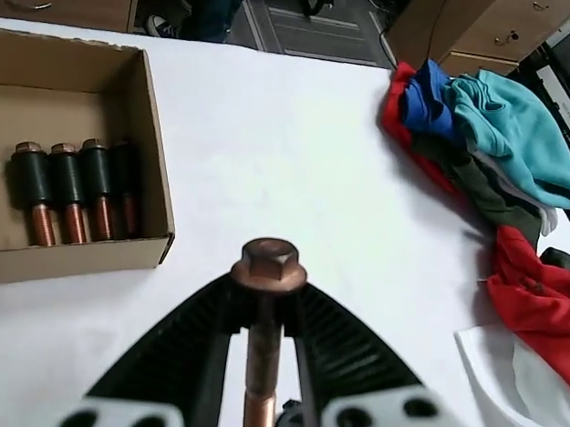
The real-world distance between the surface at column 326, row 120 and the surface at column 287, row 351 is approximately 25 cm.
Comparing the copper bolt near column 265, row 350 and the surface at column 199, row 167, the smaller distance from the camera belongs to the copper bolt near column 265, row 350.
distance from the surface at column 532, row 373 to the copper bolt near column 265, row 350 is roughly 34 cm
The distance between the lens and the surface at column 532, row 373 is 36 cm.
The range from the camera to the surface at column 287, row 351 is 30 cm.
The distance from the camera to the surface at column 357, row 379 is 9 cm.
